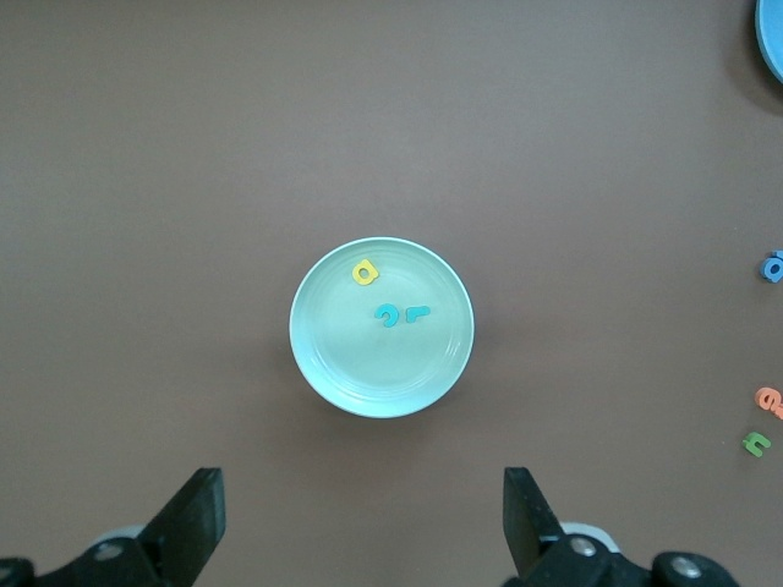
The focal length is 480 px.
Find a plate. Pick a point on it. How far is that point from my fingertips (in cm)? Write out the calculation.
Where the fingertips would meet: pixel (365, 478), depth ≈ 16.4 cm
Plate: pixel (382, 312), depth ≈ 52.4 cm
Ahead = object depth − fingertip depth = 52.4 − 16.4 = 36.0 cm
Right of the fingertips ≈ -0.4 cm
Down from the fingertips ≈ -4.7 cm
Straight-line distance = √(ahead² + right² + down²) = √(36.0² + (-0.4)² + (-4.7)²) = 36.3 cm
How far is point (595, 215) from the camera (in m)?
0.520
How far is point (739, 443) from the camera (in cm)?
55.6
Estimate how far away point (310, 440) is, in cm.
54.9
